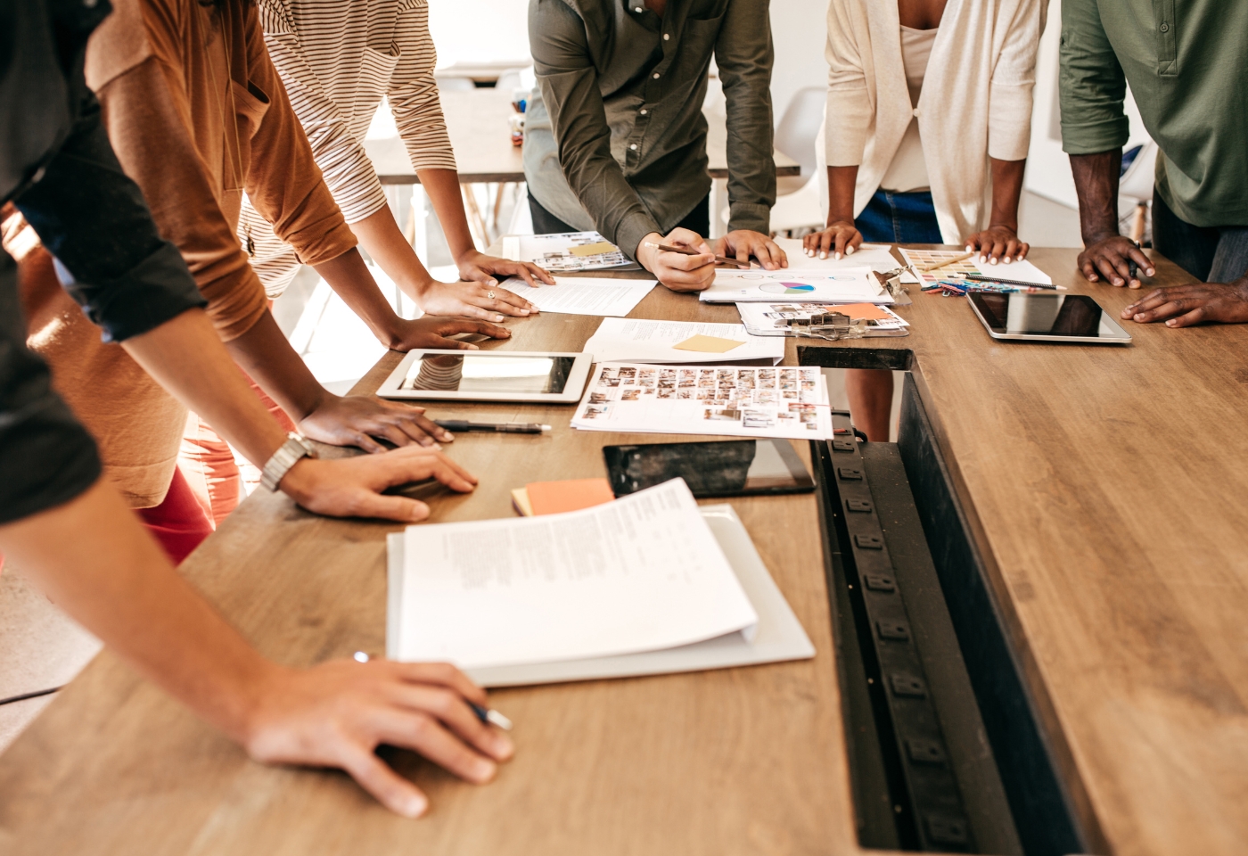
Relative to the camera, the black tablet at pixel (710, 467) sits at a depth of nine hundred sixty-seven millimetres.
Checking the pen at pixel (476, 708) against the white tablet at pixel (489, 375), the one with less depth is the pen.
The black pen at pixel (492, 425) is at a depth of one thousand sixty-eight millimetres.
